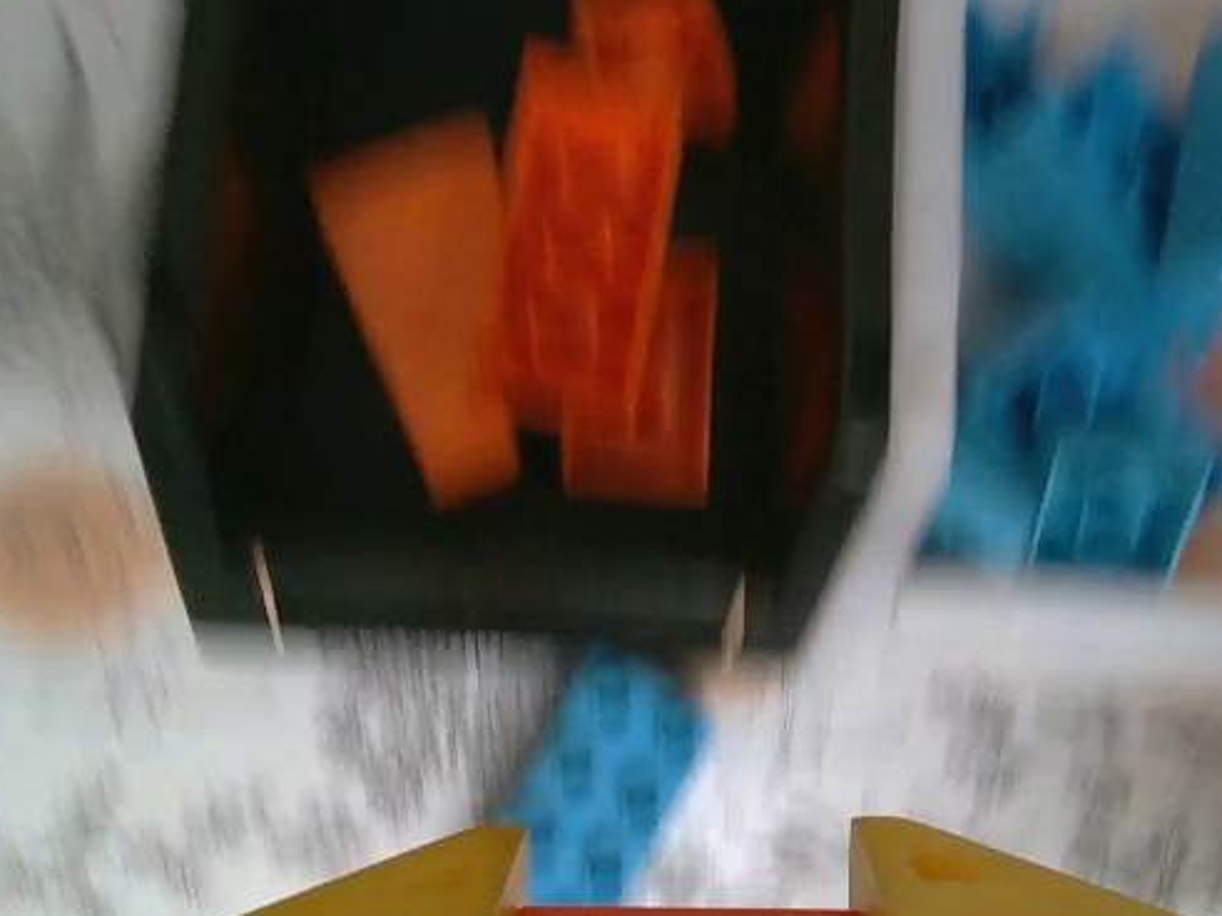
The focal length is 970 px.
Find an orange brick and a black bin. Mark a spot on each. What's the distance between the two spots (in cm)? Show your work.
Orange brick: pixel (648, 23), depth ≈ 22.3 cm
Black bin: pixel (339, 26), depth ≈ 22.7 cm
Offset in the image plane ≈ 7.3 cm
Depth offset = 22.7 − 22.3 = 0.4 cm
Total distance = √(offset in the image plane² + depth offset²) = √(7.3² + 0.4²) = 7.3 cm
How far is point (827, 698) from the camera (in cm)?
23.7
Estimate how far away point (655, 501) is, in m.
0.217
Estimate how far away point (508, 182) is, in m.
0.187
